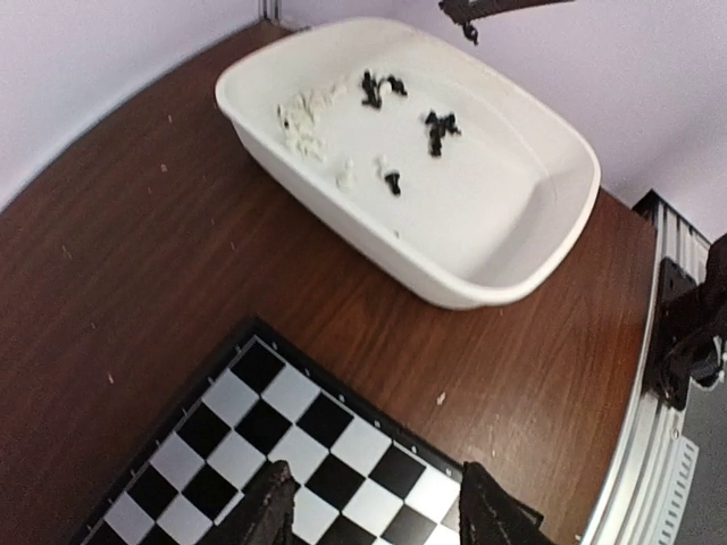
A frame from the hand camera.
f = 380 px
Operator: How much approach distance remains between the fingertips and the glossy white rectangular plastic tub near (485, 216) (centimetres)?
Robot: 31.5 cm
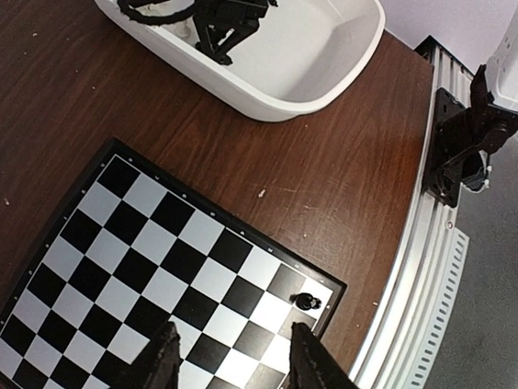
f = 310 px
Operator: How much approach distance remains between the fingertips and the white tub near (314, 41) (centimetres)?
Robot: 37.2 cm
